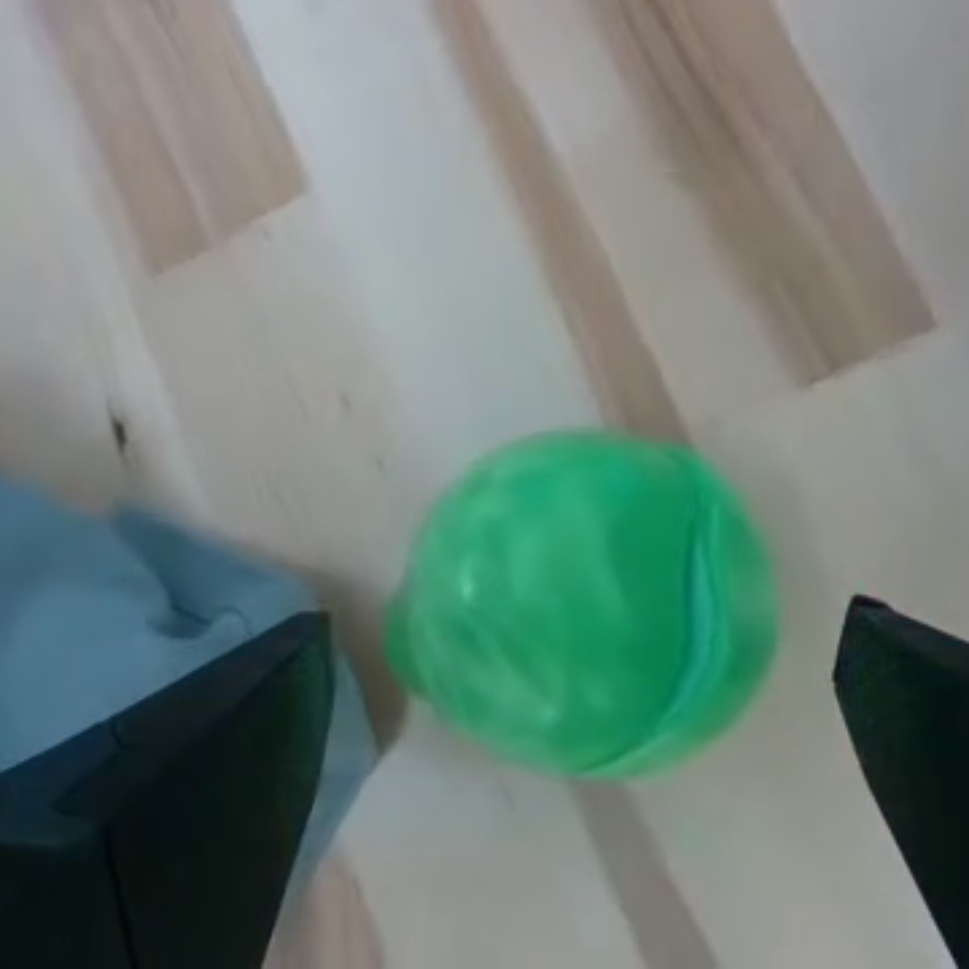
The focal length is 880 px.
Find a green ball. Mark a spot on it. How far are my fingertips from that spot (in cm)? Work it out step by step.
Where the fingertips would meet: at (579, 645), depth ≈ 11.0 cm
Green ball: at (582, 609), depth ≈ 10.7 cm
Ahead = object depth - fingertip depth = 10.7 - 11.0 = -0.3 cm
Right of the fingertips ≈ 0.0 cm
Down from the fingertips ≈ -0.5 cm
Straight-line distance = sqrt(ahead^2 + right^2 + down^2) = sqrt((-0.3)^2 + 0.0^2 + (-0.5)^2) = 0.6 cm
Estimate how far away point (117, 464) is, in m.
0.175
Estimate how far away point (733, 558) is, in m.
0.113
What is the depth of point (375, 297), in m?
0.163
